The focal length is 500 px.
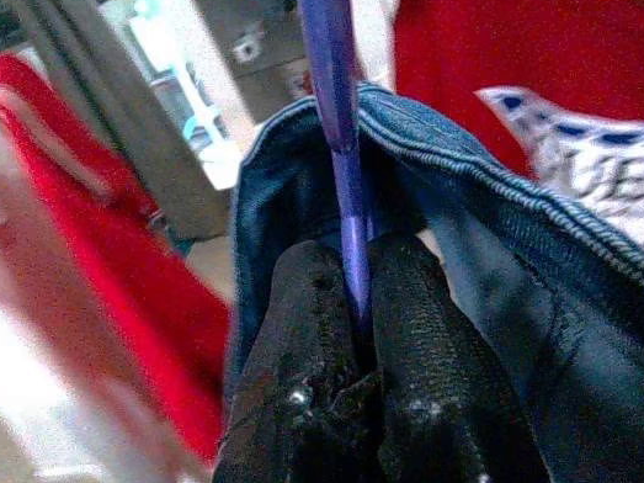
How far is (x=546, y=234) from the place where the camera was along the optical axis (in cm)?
8.1

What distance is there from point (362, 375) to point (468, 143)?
0.048 meters

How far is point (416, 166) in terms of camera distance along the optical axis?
9.7cm

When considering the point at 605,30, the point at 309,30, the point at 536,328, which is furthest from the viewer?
the point at 605,30

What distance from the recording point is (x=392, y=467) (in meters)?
0.058

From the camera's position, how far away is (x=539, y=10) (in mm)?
307

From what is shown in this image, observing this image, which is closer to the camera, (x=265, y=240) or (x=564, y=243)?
(x=564, y=243)

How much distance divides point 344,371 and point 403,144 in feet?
0.165

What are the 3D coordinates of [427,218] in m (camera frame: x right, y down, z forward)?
(0.025, -0.006, 0.120)

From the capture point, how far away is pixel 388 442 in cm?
5.9

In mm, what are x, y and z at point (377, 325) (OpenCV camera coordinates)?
(8, 12, 70)

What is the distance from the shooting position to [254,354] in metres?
0.069

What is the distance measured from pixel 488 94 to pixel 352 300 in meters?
0.343

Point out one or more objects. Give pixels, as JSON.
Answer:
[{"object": "purple hanger", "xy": [329, 80]}]

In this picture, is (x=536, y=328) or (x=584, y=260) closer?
(x=584, y=260)

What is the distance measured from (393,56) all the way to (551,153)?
0.495ft

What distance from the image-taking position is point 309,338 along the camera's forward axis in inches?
2.61

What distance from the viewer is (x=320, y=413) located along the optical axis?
0.194 feet
